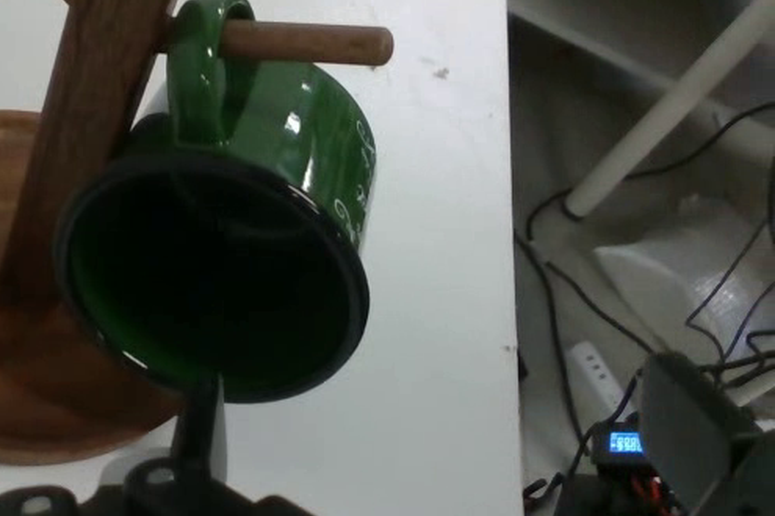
shallower of the peg near (306, 43) and the green mug near (229, 283) ... the peg
the peg near (306, 43) estimated length ... 0.045 m
